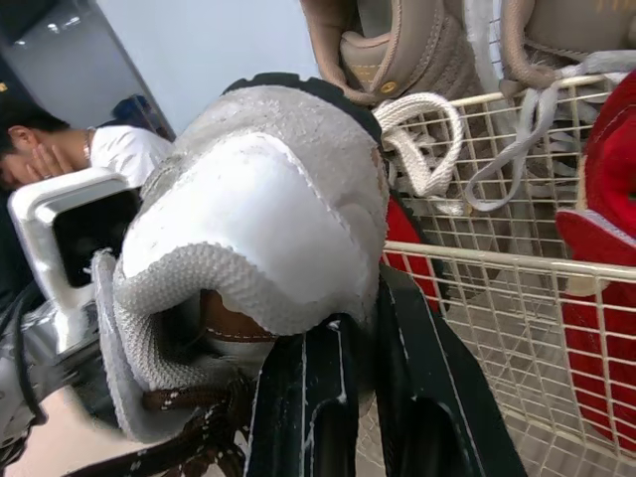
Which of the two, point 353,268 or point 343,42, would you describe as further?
point 343,42

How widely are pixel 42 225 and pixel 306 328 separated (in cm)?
14.7

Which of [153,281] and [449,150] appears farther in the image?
[449,150]

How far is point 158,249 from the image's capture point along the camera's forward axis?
2.37 inches

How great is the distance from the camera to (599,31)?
5.76 inches

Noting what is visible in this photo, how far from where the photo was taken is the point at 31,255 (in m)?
0.167

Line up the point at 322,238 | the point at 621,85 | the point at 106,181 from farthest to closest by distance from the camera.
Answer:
1. the point at 106,181
2. the point at 621,85
3. the point at 322,238

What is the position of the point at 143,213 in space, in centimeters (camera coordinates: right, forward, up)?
(-3.0, 6.6, 0.5)

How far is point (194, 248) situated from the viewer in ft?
0.184

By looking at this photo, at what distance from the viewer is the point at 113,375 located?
0.076m

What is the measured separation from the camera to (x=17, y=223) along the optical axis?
0.523 feet

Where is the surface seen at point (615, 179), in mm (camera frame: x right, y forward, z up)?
(89, 114, 18)

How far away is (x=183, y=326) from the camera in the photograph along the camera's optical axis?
0.254 feet

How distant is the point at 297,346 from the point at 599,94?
0.160 m

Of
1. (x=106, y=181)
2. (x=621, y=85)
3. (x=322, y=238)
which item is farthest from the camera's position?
(x=106, y=181)

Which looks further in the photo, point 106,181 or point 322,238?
point 106,181

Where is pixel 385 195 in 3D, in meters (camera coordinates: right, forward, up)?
(0.014, 0.084, 0.010)

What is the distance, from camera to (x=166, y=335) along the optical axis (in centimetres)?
7.5

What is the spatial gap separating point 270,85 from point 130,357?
2.32 inches

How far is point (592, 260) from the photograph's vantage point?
0.132 metres

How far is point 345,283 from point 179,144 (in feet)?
0.136

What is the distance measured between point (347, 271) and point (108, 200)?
0.147 metres

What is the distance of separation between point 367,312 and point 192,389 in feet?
0.128
